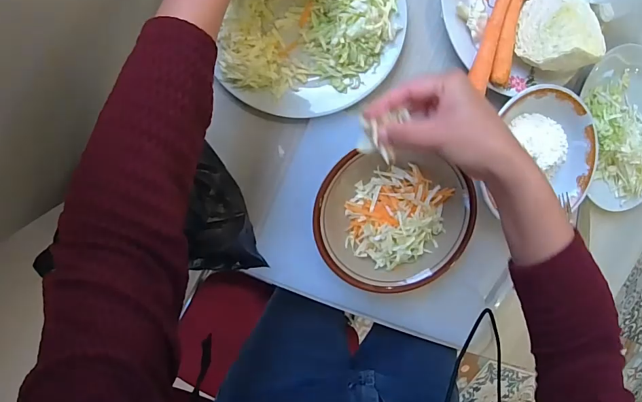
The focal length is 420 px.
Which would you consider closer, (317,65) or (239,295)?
(317,65)

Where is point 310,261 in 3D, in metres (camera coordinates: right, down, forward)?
(-0.012, 0.077, 0.527)

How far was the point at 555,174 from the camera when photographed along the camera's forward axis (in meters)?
0.476

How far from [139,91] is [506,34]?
380mm

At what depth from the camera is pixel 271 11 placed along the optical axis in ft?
1.369

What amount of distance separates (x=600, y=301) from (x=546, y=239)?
0.097 metres

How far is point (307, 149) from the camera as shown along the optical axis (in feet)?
1.582

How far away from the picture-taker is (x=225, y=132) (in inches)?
18.42

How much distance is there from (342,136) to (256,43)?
14.3 centimetres

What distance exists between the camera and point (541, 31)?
0.383m

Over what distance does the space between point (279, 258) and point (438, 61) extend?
1.003ft

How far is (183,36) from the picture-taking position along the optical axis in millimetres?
246

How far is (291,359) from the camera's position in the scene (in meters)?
0.550

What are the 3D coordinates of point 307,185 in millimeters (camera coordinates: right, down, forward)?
(-16, -18, 494)

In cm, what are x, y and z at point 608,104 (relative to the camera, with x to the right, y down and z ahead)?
(37.6, -10.9, 43.5)

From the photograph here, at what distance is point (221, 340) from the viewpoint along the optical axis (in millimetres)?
860

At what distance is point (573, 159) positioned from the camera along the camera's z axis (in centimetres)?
46.7

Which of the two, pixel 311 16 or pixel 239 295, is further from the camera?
pixel 239 295

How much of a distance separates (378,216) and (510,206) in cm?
17.3

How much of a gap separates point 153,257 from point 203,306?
0.707 metres
